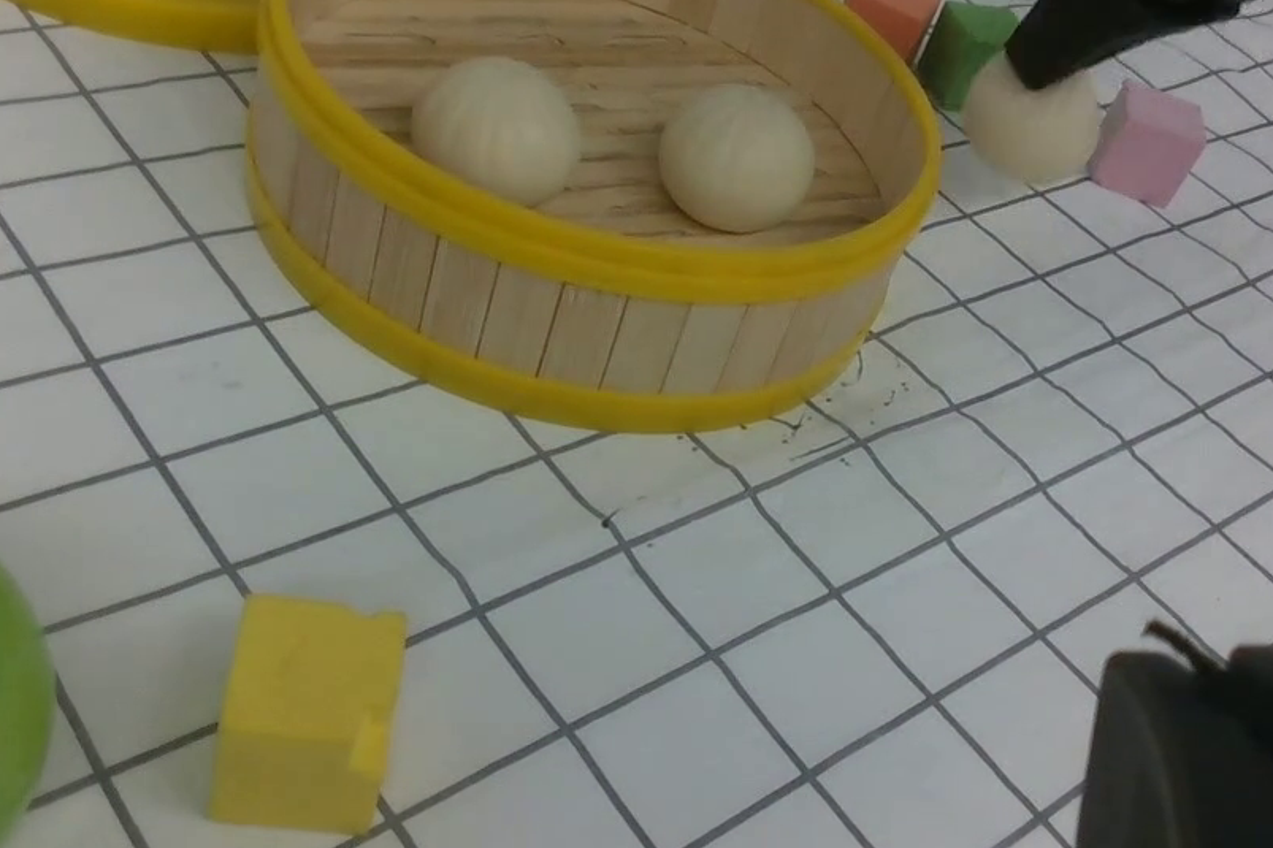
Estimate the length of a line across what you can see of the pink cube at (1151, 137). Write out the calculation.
True span ≈ 4.6 cm
Endpoints: (1128, 197), (1169, 95)
Span in pixels = √((1169 − 1128)² + (197 − 95)²) = 110 px
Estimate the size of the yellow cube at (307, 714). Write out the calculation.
True span ≈ 4.7 cm
Endpoints: (290, 828), (324, 603)
Span in pixels = √((324 − 290)² + (828 − 603)²) = 228 px
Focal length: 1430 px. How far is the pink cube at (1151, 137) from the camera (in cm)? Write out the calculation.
Depth = focal length × true span ÷ span in pixels = 1430 × 4.6 ÷ 110 = 59.8 cm
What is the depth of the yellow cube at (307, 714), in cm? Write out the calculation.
Depth = focal length × true span ÷ span in pixels = 1430 × 4.7 ÷ 228 = 29.5 cm
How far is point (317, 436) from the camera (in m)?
0.393
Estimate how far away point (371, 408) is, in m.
0.406
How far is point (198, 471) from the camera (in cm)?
37.2
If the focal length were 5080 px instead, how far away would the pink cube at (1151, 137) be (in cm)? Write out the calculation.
Depth = focal length × true span ÷ span in pixels = 5080 × 4.6 ÷ 110 = 212.4 cm
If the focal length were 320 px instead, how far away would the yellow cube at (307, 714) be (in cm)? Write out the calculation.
Depth = focal length × true span ÷ span in pixels = 320 × 4.7 ÷ 228 = 6.6 cm
